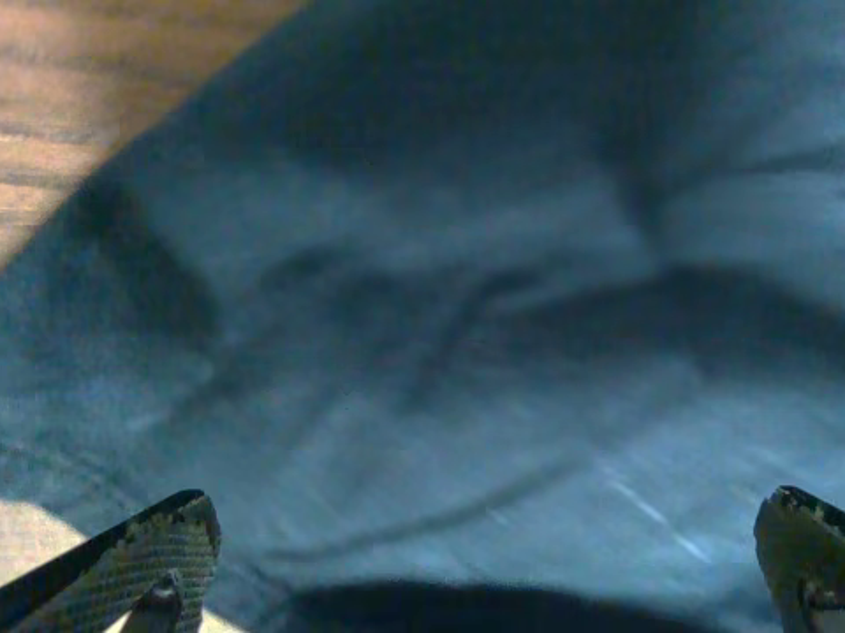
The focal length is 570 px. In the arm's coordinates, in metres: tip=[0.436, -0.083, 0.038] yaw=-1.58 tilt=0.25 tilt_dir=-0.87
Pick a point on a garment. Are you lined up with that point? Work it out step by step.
Garment: pixel (546, 271)
Where the gripper would land: (451, 405)
Offset right in the image ≈ 0.022 m
Offset up in the image ≈ 0.032 m
Image right, in the arm's axes = (cos(yaw), sin(yaw)) = (cos(-1.58), sin(-1.58)) = (-0.009, -1.000)
Image up, in the arm's axes = (-sin(yaw), cos(yaw)) = (1.000, -0.009)
Move = offset right * image right + offset up * image up = 0.022 * (-0.009, -1.000) + 0.032 * (1.000, -0.009) = (0.032, -0.022) m
Target = tip + move = (0.436, -0.083) + (0.032, -0.022) = (0.468, -0.105) m
Distance to move = sqrt(0.032^2 + (-0.022)^2) = 0.039 m
Lined up (within 0.02 m)? 0.039 >= 0.02, so no
